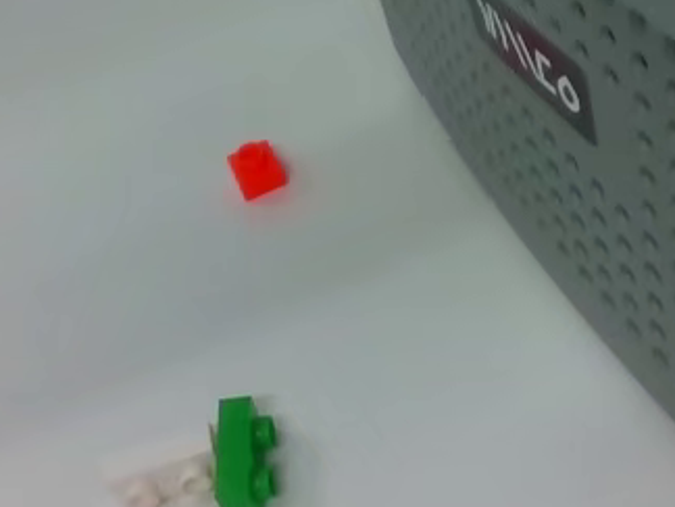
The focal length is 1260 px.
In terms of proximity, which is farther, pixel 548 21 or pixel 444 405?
pixel 444 405

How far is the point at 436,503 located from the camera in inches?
13.09

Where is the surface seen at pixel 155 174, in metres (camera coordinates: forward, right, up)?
(0.444, -0.065, 0.028)

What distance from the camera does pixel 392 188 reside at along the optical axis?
0.409m

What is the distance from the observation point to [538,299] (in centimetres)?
36.6

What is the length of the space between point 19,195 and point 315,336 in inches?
5.57

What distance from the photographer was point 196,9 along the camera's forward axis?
50.2cm

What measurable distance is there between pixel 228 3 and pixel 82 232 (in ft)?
0.400

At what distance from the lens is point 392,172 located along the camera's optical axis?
41.4 cm

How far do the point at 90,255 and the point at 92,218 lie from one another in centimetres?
1.8

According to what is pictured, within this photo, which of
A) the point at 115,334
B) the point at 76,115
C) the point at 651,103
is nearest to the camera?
the point at 651,103

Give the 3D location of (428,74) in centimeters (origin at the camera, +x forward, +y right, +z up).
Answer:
(39.8, 2.9, 5.7)

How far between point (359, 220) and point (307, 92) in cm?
6.9

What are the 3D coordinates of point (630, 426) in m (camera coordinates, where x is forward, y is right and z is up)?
(0.333, 0.075, -0.044)

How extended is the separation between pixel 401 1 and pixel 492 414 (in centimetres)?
12.9

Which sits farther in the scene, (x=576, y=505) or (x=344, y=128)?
(x=344, y=128)

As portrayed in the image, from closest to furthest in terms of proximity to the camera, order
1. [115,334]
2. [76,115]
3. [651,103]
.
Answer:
[651,103], [115,334], [76,115]

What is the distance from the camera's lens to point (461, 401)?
350mm

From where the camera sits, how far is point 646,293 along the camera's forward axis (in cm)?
29.0

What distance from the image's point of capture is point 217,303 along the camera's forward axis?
0.396 meters

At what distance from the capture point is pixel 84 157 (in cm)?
46.0

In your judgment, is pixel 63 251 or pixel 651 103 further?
pixel 63 251

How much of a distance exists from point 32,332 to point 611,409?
7.32 inches
